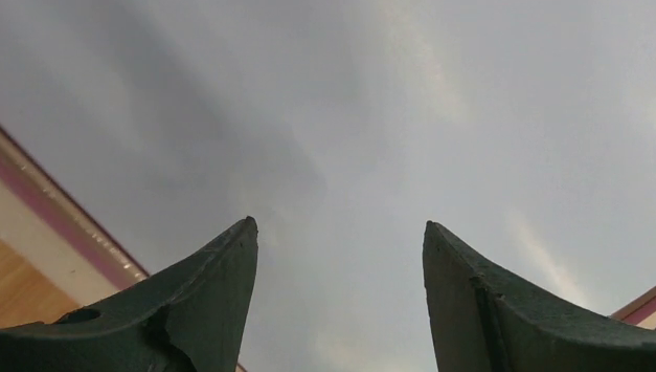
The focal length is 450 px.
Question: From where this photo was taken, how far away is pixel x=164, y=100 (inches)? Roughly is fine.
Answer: 7

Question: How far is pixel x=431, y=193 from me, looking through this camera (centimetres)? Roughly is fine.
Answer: 23

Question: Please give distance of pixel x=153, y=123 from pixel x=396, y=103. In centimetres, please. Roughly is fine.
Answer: 10

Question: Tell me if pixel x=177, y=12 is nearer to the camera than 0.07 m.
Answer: No

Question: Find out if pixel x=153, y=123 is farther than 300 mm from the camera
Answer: No

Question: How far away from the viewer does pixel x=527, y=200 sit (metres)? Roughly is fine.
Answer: 0.25

